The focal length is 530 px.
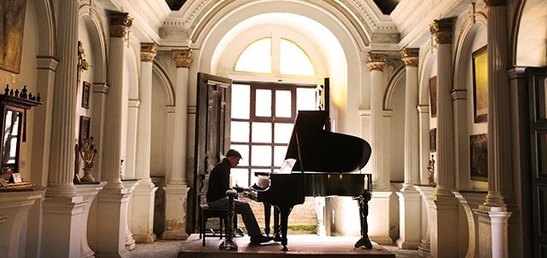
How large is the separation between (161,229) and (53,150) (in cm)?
417

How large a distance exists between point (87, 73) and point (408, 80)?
5.34 metres

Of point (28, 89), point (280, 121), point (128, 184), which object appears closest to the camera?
point (28, 89)

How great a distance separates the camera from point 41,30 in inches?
227

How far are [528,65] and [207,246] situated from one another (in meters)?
4.70

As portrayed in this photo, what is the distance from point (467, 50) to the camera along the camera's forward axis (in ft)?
24.6

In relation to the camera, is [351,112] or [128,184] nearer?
[128,184]

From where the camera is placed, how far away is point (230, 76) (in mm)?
11073

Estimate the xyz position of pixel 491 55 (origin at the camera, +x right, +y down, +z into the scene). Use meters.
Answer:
(2.51, -0.84, 6.07)

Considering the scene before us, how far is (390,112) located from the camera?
10.1 metres

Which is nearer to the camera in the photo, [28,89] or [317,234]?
[28,89]

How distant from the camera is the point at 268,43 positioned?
1135 centimetres

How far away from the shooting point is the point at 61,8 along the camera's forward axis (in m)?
5.96

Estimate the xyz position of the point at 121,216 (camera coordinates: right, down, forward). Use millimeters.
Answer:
(-2136, 1225, 7404)

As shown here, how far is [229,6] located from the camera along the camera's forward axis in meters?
10.0

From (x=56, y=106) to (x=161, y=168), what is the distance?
13.8 feet

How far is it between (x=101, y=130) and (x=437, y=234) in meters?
5.01

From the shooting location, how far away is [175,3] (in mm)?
10429

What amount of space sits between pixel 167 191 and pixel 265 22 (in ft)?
13.3

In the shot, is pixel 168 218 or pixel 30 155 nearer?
pixel 30 155

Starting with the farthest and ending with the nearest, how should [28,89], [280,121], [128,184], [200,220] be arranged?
[280,121]
[200,220]
[128,184]
[28,89]

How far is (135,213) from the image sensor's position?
30.0 feet

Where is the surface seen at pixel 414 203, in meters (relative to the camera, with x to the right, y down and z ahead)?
(2.46, 1.30, 9.17)
